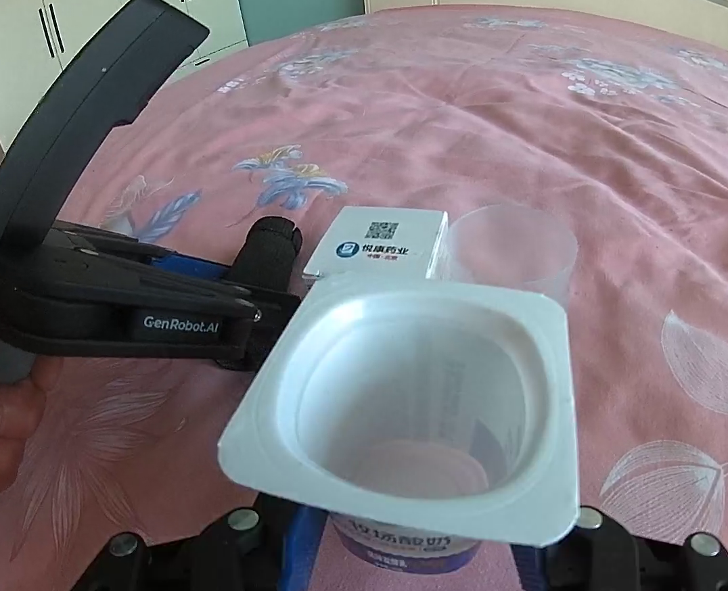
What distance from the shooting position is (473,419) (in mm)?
92

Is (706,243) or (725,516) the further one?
(706,243)

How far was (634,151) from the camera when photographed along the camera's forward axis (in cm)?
27.9

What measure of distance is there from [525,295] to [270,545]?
0.262ft

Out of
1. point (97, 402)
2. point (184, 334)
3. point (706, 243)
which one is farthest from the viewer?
point (706, 243)

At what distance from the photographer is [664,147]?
0.923 ft

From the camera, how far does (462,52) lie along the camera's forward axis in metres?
0.659

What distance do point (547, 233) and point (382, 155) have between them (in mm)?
193

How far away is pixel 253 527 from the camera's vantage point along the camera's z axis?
0.070m

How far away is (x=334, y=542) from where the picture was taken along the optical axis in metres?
0.116

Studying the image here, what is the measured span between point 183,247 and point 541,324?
246mm

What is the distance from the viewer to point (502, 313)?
8.9cm

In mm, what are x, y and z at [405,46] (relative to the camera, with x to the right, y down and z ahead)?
(71, -525, 758)

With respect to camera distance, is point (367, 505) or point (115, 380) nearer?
point (367, 505)

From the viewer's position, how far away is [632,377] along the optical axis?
0.140 meters

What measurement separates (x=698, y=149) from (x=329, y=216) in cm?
34.2

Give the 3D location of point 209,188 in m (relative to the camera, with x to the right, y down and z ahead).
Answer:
(-0.129, -0.090, 0.321)

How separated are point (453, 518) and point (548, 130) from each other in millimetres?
371

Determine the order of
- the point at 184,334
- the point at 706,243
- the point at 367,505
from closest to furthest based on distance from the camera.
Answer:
the point at 367,505 < the point at 184,334 < the point at 706,243

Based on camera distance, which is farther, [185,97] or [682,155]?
[185,97]

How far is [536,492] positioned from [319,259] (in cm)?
10.9

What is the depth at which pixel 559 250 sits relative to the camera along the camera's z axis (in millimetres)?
140

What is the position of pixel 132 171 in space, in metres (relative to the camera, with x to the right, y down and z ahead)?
(-0.285, -0.157, 0.437)
